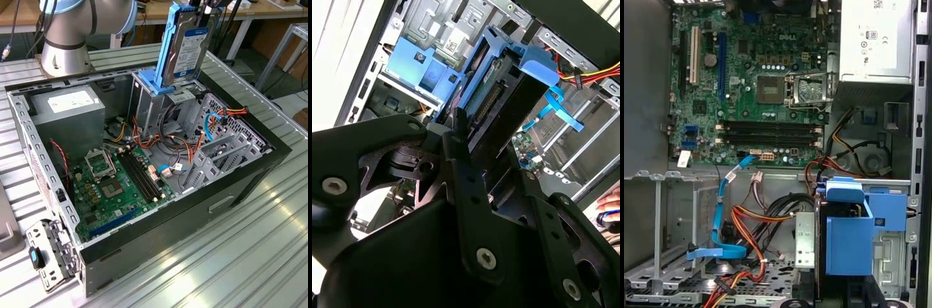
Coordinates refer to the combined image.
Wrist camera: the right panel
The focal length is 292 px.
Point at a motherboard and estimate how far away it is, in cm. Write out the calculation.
Position in the image: (758, 76)
Edge pixels: (671, 83), (821, 90)
Size in pixels = √((821 − 671)² + (90 − 83)²) = 150 px
True size ≈ 23.3 cm
Distance = focal length × true size ÷ size in pixels = 292 × 23.3 ÷ 150 = 45.4 cm
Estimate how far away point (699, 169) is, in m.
0.454
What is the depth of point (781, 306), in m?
0.111
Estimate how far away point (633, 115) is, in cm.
36.8
